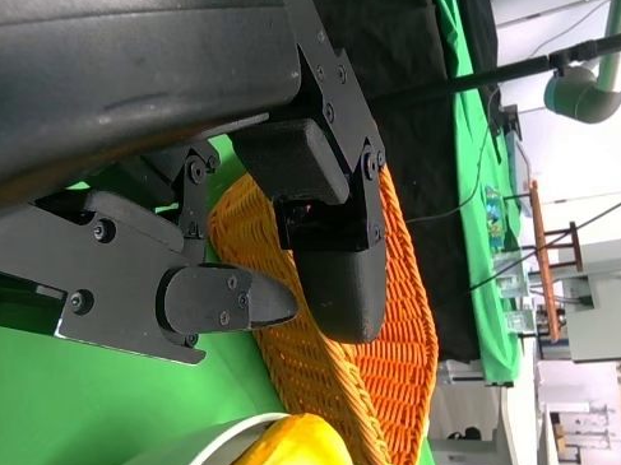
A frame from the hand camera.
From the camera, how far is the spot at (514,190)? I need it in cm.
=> Depth: 153.7 cm.
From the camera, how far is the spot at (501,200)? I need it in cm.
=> Depth: 117.2 cm.
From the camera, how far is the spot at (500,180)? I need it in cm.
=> Depth: 125.9 cm.
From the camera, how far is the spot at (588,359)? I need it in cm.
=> Depth: 131.7 cm.
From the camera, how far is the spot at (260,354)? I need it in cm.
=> Depth: 37.9 cm.
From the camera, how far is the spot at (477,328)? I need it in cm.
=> Depth: 103.6 cm.
